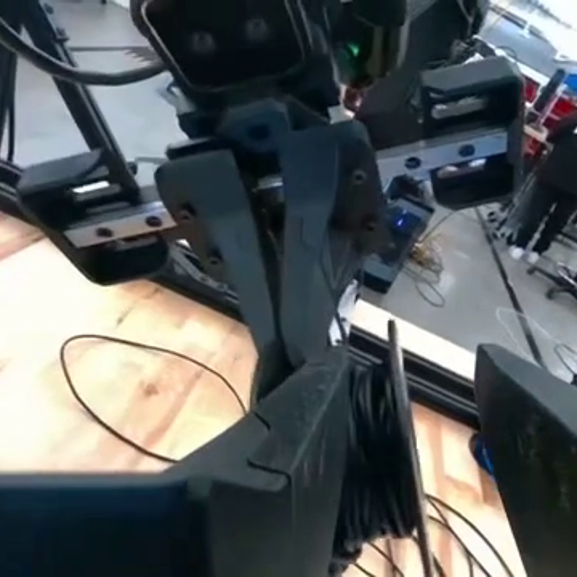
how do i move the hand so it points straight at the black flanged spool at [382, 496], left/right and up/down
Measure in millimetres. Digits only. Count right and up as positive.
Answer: (-6, -35)
